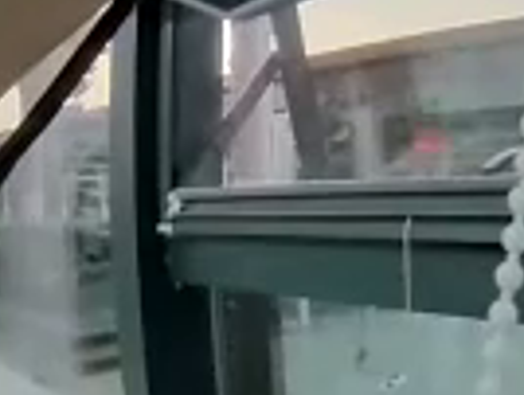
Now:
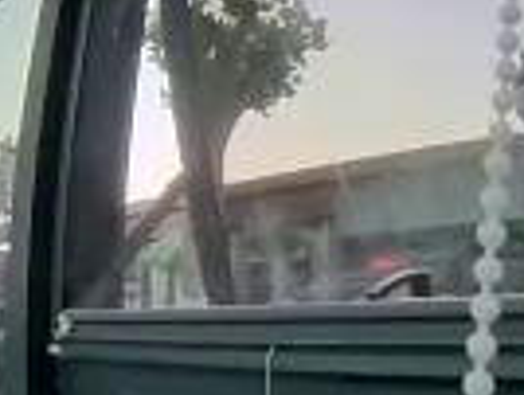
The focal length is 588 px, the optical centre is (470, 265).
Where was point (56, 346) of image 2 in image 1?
[166, 224]
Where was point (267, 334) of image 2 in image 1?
[393, 204]
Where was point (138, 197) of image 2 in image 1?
[235, 74]
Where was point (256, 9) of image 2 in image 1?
out of view
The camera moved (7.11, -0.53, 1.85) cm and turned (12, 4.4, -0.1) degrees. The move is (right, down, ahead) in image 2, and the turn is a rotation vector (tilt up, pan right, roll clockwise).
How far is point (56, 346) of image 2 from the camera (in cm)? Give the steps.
Match in image 1: (166, 224)
Lens distortion: too large to triangulate
Estimated depth ≈ 66.3 cm
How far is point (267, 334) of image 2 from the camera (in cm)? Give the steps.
Match in image 1: (393, 204)
Lens distortion: too large to triangulate
Estimated depth ≈ 51.4 cm
